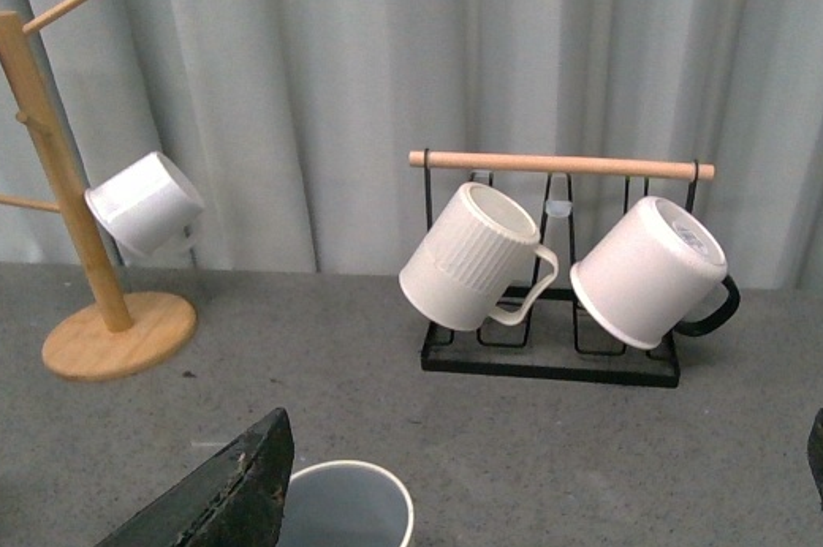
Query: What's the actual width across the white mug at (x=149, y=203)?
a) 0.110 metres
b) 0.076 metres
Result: b
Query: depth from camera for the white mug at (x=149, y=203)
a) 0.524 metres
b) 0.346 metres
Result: a
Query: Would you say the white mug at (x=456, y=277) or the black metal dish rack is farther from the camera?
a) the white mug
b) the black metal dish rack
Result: b
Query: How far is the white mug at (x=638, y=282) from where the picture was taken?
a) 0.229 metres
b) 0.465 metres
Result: b
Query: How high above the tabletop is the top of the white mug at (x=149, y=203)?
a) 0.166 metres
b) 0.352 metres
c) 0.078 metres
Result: a
